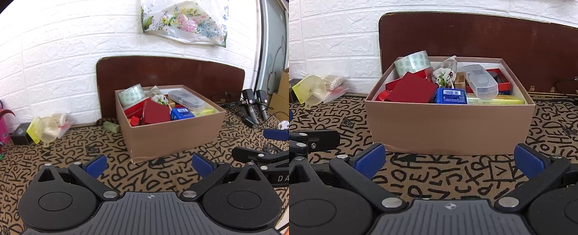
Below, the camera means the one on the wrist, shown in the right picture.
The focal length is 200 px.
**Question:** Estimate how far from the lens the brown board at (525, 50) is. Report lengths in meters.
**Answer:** around 0.515 meters

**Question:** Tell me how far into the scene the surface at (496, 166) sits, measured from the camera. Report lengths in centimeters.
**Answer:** around 36.0 centimeters

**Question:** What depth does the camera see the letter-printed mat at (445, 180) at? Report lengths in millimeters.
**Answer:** around 339 millimeters

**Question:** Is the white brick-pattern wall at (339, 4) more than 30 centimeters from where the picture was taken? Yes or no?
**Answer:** yes

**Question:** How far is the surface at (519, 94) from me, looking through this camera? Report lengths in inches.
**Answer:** around 15.6 inches

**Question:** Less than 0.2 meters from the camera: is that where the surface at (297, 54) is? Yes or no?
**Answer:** no

